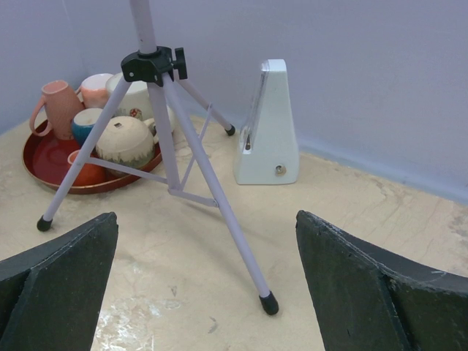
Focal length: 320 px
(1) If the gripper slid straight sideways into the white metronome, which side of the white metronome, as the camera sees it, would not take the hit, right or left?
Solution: right
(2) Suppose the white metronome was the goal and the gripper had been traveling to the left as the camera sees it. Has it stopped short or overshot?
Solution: overshot
